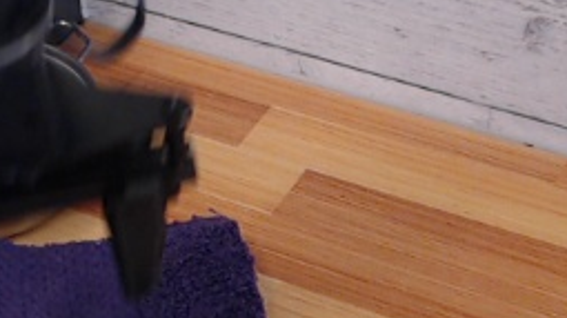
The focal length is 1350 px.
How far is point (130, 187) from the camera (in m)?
0.38
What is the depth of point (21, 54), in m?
0.33
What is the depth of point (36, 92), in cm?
34.9
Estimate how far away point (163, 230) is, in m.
0.40
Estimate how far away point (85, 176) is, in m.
0.39
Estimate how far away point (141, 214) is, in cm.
38.9
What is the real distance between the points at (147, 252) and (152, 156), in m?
0.03
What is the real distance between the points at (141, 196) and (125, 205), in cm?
0.5
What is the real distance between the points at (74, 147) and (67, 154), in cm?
0.3
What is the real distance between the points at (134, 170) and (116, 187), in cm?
0.7
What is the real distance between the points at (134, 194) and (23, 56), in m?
0.06
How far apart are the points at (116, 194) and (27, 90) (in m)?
0.05
